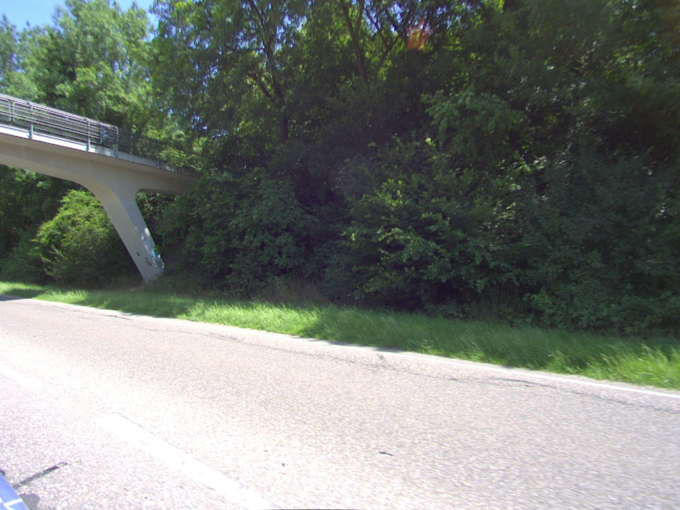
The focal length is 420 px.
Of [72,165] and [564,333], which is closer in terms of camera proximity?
[564,333]

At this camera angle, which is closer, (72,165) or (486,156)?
(486,156)

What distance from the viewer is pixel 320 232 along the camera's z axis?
577 inches

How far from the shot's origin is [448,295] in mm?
11319

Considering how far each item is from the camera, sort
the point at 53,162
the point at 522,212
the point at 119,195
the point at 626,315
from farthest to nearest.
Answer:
1. the point at 119,195
2. the point at 53,162
3. the point at 522,212
4. the point at 626,315

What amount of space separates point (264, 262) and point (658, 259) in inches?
418

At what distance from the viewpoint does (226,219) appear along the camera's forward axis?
1590 centimetres

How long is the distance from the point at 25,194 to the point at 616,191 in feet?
116

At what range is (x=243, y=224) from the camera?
14.9 m

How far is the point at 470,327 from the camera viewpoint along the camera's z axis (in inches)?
349

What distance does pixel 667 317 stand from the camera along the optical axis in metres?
7.92

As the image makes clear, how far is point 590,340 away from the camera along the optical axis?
7.63 m

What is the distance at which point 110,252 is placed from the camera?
23131mm

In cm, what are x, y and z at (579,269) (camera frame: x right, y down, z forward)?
(494, 30, 908)

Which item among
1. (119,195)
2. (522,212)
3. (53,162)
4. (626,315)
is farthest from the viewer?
(119,195)

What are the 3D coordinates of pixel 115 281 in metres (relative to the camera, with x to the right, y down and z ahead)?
(-11.98, 1.38, 21.95)

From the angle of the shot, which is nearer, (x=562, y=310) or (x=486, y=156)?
(x=562, y=310)

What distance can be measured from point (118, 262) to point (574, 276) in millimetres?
21408

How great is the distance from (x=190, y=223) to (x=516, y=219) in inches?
515

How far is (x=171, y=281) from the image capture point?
741 inches

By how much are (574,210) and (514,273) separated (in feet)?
5.95

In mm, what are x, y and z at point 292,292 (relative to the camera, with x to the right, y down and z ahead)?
(-1640, 1227, 14370)

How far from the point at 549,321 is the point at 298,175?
39.8ft
